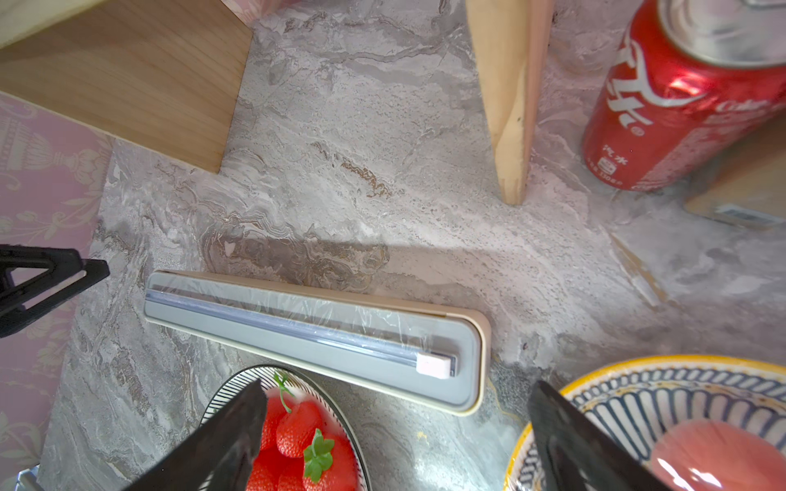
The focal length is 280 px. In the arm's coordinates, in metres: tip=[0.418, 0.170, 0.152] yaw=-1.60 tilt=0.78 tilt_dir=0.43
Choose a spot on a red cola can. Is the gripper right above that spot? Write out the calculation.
Red cola can: at (697, 74)
Where the gripper would land: (442, 362)
Error right in the image ~ 0.107 m
Error up in the image ~ 0.106 m
Image right, in the arm's axes = (cos(yaw), sin(yaw)) = (cos(-1.60), sin(-1.60)) = (-0.029, -1.000)
Image up, in the arm's axes = (-sin(yaw), cos(yaw)) = (1.000, -0.029)
Move = error right * image right + error up * image up = 0.107 * (-0.029, -1.000) + 0.106 * (1.000, -0.029) = (0.103, -0.110) m
Goal = tip + move = (0.418, 0.170) + (0.103, -0.110) = (0.521, 0.060) m
Length of the move = sqrt(0.103**2 + (-0.110)**2) = 0.151 m
Lined up (within 0.02 m)? 0.151 >= 0.02, so no
